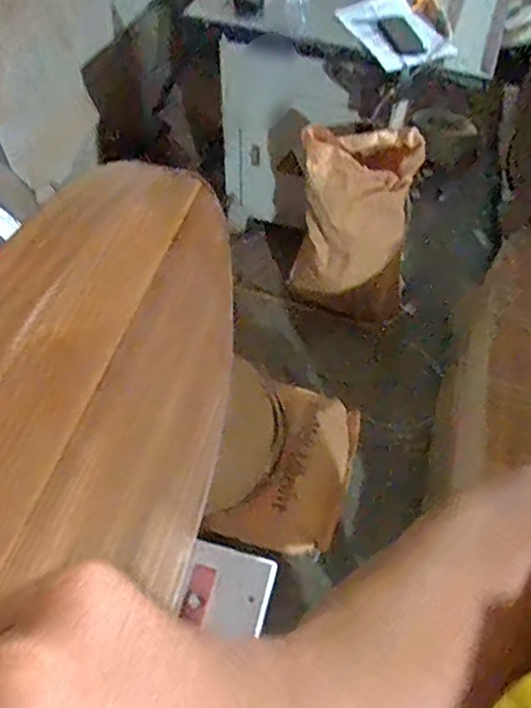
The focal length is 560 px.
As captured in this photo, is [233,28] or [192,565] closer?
[192,565]

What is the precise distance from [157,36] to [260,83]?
0.625m

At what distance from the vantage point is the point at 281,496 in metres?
1.379

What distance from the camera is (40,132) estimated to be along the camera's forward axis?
1.578 m

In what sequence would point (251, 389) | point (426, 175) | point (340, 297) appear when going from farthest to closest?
point (426, 175) → point (340, 297) → point (251, 389)

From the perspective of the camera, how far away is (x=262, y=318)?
2.065 m

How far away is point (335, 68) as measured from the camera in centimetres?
149.1

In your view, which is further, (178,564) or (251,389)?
(251,389)

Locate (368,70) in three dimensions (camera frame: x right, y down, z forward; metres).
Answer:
(0.264, -0.728, 1.430)

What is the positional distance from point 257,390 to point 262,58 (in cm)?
95.8

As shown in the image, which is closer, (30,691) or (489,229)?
(30,691)

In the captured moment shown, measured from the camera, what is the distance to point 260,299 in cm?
202.8

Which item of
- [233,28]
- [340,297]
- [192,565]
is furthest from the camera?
[340,297]

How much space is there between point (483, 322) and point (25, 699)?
158.3 cm

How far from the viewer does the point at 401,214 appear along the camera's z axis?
162.3cm

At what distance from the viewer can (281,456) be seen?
4.510ft

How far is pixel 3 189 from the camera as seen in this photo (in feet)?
4.744

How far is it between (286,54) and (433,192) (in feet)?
3.264

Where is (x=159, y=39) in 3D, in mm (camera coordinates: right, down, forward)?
(-384, -1141, 2024)

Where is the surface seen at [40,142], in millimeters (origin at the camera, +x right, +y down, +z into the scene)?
(-640, -602, 1586)

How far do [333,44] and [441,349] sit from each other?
103.0cm

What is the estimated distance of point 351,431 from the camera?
1.514 meters

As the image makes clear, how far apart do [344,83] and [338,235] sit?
0.404 metres
